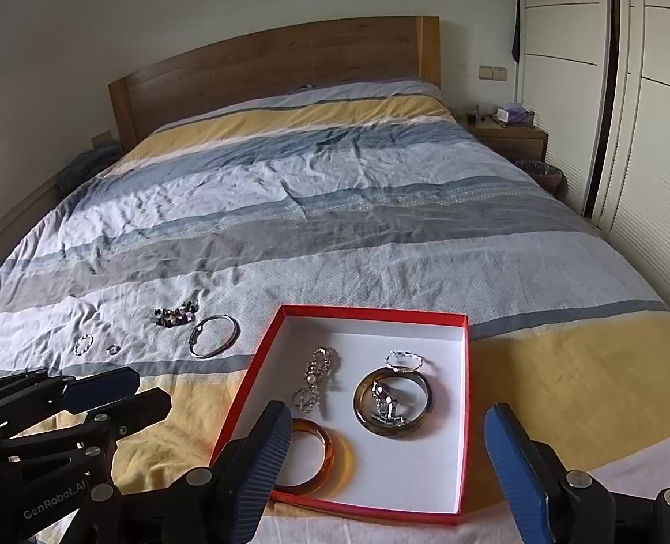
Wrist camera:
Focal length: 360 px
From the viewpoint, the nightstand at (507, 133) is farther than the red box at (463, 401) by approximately 1.24 metres.
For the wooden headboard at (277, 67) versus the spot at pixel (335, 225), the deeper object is the wooden headboard at (277, 67).
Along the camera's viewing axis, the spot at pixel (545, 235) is 0.50 metres out.
